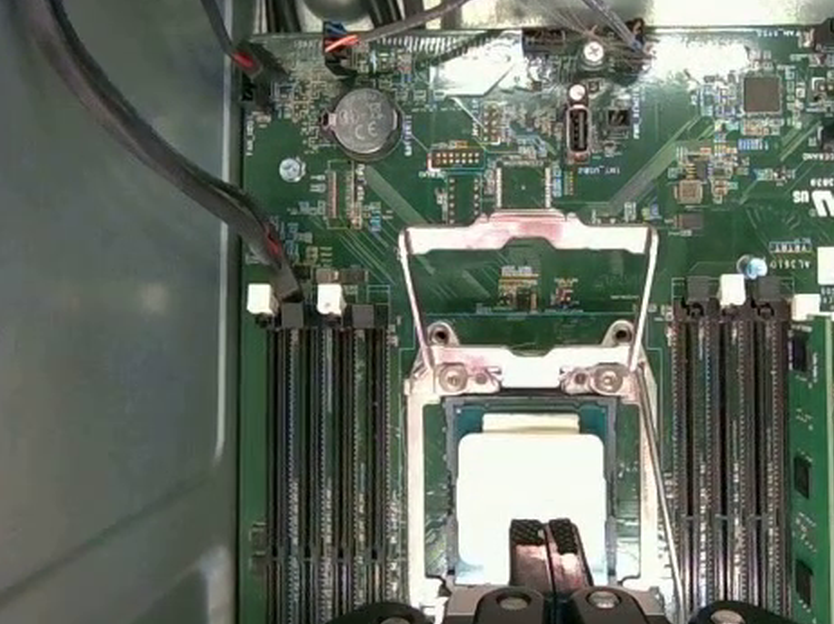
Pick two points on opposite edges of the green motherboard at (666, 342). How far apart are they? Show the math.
Physical size ≈ 17.2 cm
Opposite edges: (664, 597), (669, 30)
Size in pixels = √((669 − 664)² + (597 − 30)²) = 567 px
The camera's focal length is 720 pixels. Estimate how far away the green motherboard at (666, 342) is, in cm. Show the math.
Distance = focal length × physical size / size in pixels = 720 × 17.2 / 567 = 21.8 cm
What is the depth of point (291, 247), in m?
0.222
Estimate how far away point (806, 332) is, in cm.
19.6
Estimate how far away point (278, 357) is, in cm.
21.5
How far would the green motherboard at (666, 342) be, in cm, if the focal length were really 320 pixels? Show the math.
Distance = focal length × physical size / size in pixels = 320 × 17.2 / 567 = 9.7 cm
